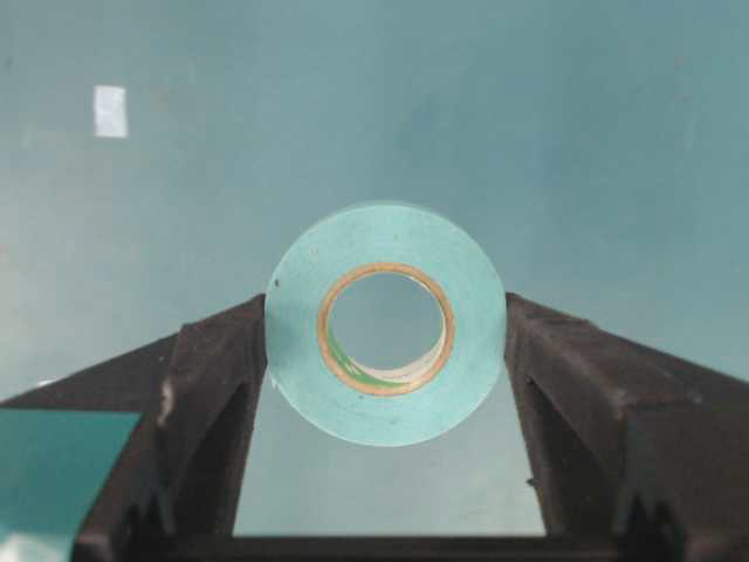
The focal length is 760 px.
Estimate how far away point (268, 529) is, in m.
0.323
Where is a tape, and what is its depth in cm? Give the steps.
Position in the image: (406, 404)
Endpoints: (385, 204), (385, 445)
Apparent span = 445 - 204 = 241 px
Real span ≈ 5.1 cm
Depth = focal length × real span / apparent span = 760 × 5.1 / 241 = 16.1 cm
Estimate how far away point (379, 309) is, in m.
0.300
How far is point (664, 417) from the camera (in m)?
0.089
